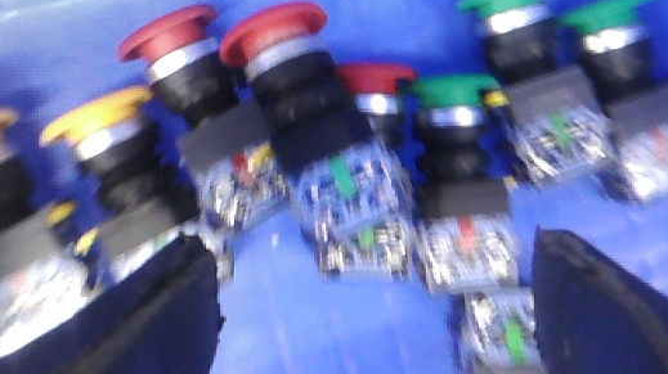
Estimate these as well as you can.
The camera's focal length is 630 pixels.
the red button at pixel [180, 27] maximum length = 1.4 in
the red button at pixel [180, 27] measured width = 0.5 in
